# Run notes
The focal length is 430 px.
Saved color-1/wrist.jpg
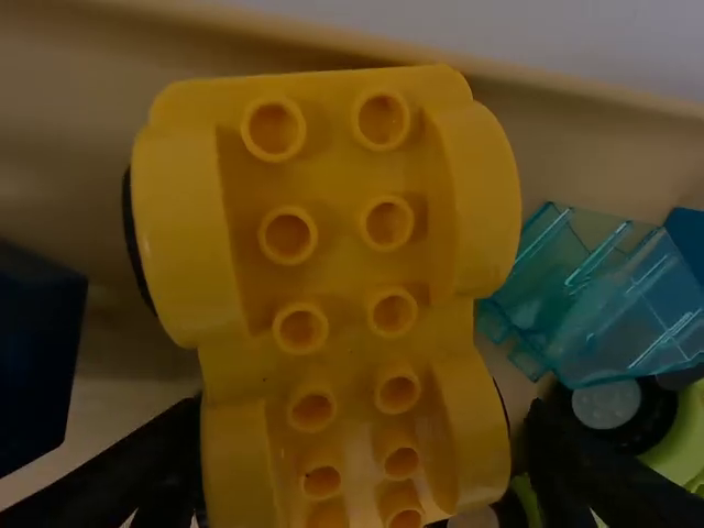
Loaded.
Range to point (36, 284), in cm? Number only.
6.4
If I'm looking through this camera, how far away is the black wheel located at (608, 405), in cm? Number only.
10.0
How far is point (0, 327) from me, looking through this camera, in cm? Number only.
6.1
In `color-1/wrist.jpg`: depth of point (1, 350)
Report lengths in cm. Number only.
6.2
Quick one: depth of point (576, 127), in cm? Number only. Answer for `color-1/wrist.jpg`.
10.1
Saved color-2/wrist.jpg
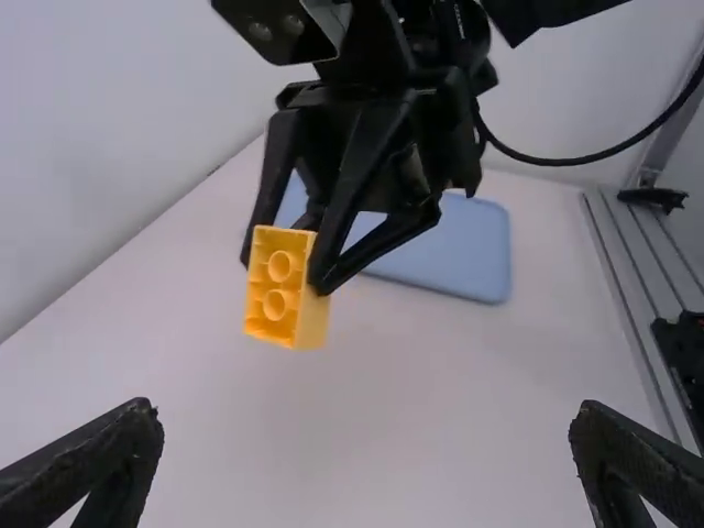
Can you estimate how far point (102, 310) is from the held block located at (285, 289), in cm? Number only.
40.9
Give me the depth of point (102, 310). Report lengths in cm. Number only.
48.6
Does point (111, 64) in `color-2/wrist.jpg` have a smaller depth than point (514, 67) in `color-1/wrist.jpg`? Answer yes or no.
No.
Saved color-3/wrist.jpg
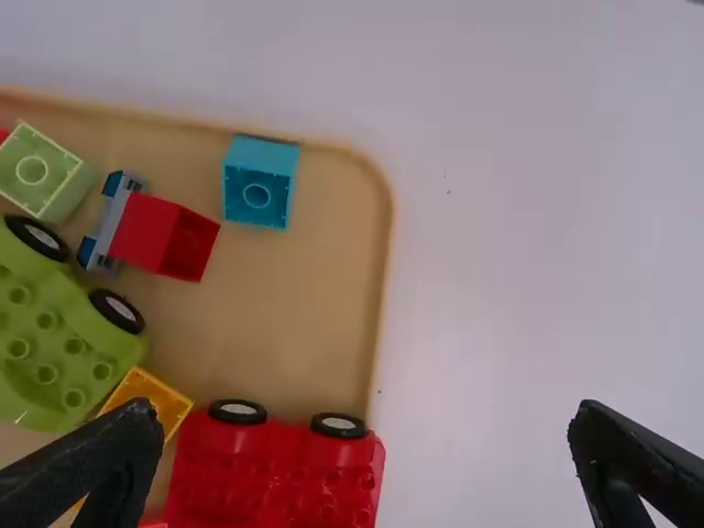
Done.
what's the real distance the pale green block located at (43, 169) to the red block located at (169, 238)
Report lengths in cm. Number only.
6.6
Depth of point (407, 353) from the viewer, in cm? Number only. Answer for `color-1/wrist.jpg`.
7.7
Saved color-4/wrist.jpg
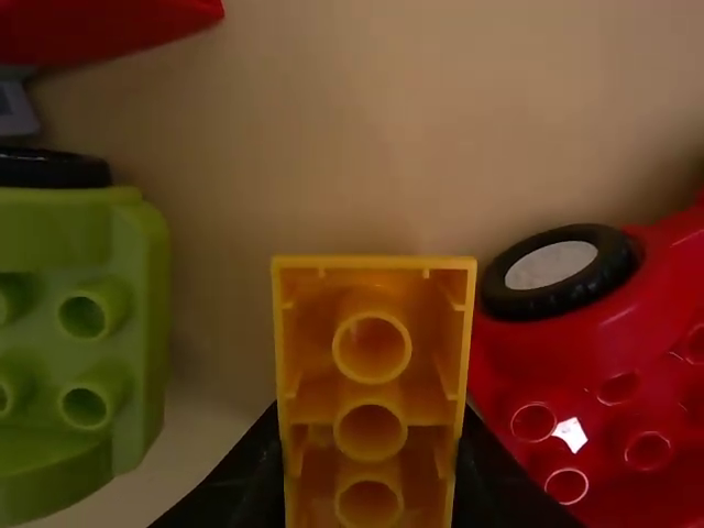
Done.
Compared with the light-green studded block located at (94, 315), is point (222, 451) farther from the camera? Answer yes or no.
Yes.
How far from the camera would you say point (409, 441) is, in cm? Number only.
8.0
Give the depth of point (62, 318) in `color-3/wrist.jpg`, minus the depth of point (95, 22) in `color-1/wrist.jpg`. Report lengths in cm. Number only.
11.6
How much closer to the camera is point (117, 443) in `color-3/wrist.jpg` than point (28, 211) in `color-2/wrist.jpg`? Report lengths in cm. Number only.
38.4
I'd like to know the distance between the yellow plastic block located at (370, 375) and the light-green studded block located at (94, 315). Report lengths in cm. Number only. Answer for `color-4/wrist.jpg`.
4.9
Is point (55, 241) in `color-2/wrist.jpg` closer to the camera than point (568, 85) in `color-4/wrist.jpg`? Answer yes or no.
No.
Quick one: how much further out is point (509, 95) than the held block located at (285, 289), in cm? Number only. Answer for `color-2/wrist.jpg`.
60.1
